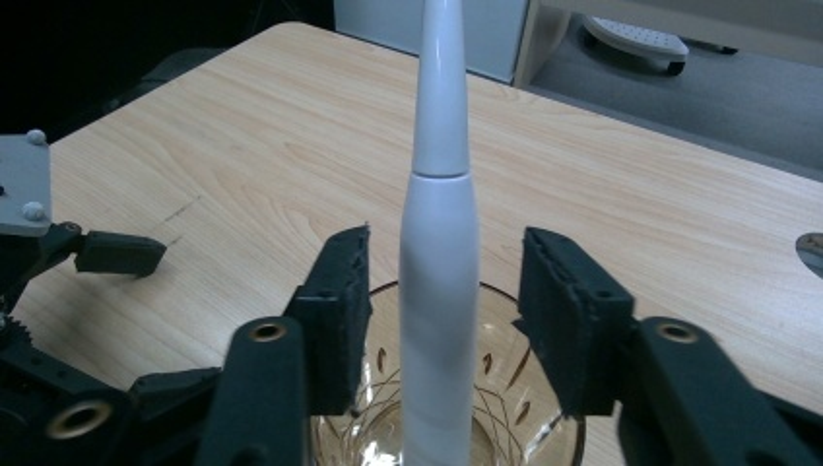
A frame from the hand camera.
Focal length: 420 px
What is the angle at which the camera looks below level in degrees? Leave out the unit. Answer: 50
